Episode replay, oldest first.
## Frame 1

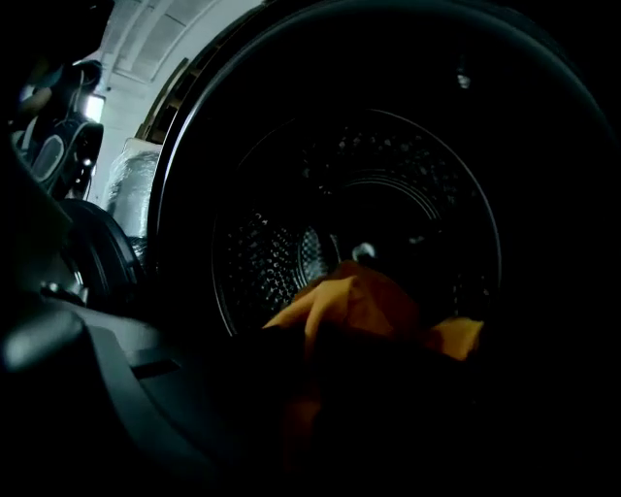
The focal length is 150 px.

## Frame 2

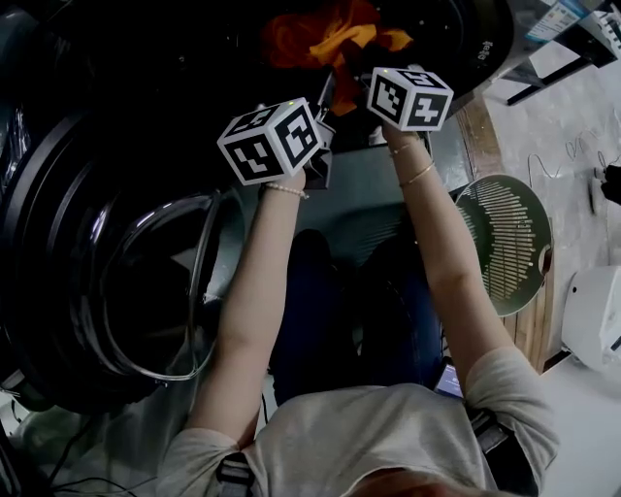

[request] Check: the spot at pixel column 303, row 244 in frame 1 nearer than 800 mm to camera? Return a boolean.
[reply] True
